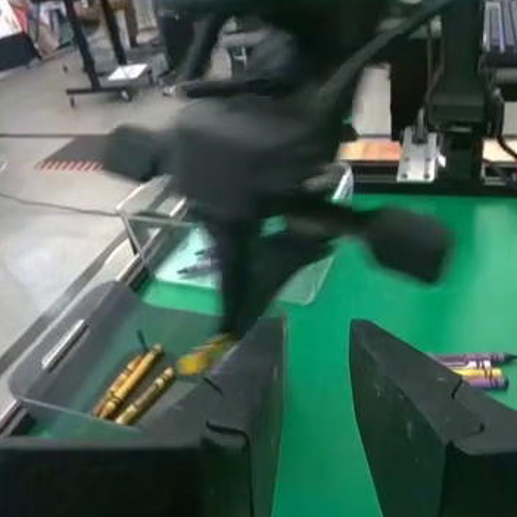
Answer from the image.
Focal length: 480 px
**Q: in the end effector's frame, how should the end effector translate to align with the gold-orange crayon near x=156, y=389?
[1] right by 116 mm, then down by 203 mm
[2] left by 116 mm, then down by 203 mm
[3] right by 116 mm, then up by 203 mm
[4] left by 116 mm, then up by 203 mm**
[2] left by 116 mm, then down by 203 mm

**I'd like the distance from the camera to the gold-orange crayon near x=156, y=389.
[1] 206 mm
[2] 1851 mm
[3] 890 mm
[4] 428 mm**
[4] 428 mm

